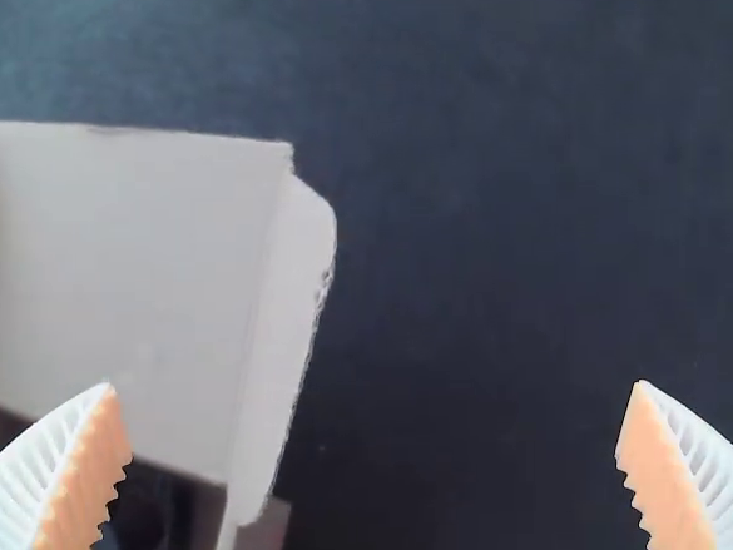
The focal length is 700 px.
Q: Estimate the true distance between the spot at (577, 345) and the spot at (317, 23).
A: ~28.3 centimetres
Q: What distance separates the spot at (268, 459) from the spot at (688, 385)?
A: ~25.5 centimetres
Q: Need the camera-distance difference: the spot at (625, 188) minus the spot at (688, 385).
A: ~5.4 centimetres
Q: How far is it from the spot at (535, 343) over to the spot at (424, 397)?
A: ~6.4 centimetres
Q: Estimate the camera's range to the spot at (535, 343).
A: ~34.4 centimetres
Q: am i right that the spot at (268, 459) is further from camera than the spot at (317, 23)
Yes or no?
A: no
